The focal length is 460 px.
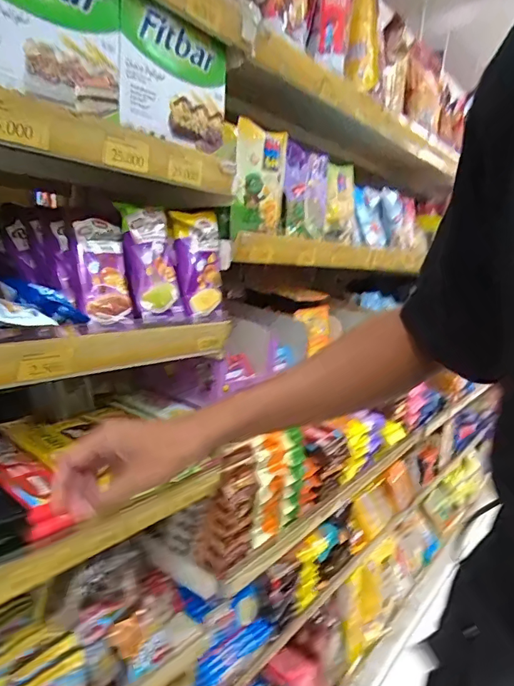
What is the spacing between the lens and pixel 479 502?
1967 millimetres

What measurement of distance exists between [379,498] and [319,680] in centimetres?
46.3

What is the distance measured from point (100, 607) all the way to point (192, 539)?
6.10 inches

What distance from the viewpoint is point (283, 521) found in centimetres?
79.1

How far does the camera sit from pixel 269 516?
758mm

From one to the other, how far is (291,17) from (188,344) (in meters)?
0.47

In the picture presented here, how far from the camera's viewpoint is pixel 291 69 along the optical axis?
0.63 m

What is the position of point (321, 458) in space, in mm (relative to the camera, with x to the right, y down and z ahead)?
(122, 219, 878)

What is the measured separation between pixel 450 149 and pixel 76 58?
1.10 meters

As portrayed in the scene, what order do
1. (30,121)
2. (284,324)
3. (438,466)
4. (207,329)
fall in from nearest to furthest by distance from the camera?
(30,121) < (207,329) < (284,324) < (438,466)

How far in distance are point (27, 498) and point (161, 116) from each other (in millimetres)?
424

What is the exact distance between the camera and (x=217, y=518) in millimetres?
685

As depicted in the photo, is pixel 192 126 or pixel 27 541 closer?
pixel 27 541

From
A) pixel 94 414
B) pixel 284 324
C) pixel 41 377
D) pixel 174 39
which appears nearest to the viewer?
pixel 41 377

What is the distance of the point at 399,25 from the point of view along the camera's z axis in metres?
0.92

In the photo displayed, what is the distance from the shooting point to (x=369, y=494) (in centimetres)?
129.8

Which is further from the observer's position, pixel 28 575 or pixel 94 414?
pixel 94 414

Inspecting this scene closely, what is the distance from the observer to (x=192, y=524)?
714 mm

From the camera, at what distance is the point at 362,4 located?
0.77 metres

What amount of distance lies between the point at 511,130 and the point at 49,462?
0.55m

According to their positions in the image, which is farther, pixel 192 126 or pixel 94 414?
pixel 94 414

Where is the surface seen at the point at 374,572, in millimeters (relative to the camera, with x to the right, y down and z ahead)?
(323, 628, 1273)

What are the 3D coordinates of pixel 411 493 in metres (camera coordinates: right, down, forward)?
(0.472, 0.461, 1.420)
